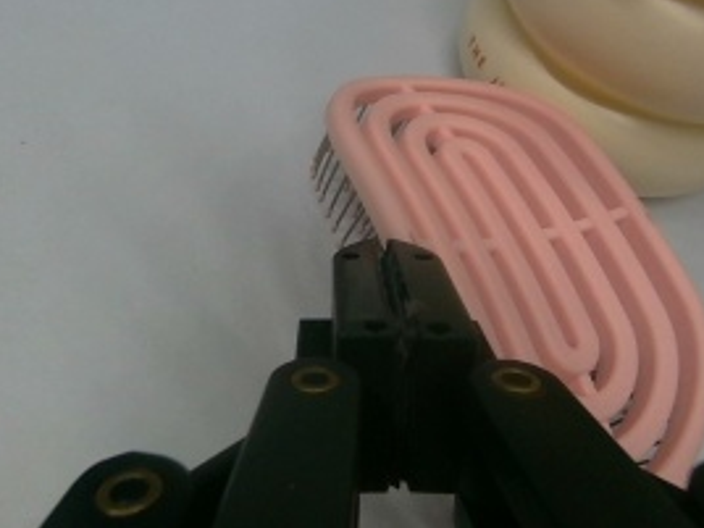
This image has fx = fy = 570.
Find the depth of the pink brush at pixel x=531, y=261.
Options: 11.1 cm | 23.2 cm
11.1 cm
How far is the pink brush at pixel x=531, y=261 located from the spot at x=353, y=445?
Options: 10.4 cm | 6.4 cm
6.4 cm
does the spot at x=30, y=503 sit further than 7.5 cm away from the lens
Options: No | Yes
Yes
Quick one: depth of the spot at x=353, y=445?
Options: 25.3 cm | 3.0 cm | 6.1 cm | 12.4 cm
6.1 cm
Which one is farther, camera-wise: the spot at x=269, y=340 or the spot at x=681, y=348?
Options: the spot at x=269, y=340 | the spot at x=681, y=348
the spot at x=269, y=340
What's the distance to the spot at x=411, y=90 from the camera position?
Options: 9.9 cm | 15.1 cm
15.1 cm
Estimate how far the spot at x=69, y=440 lies from the spot at x=411, y=90 in the physical scene.
Options: 11.8 cm | 6.6 cm
11.8 cm
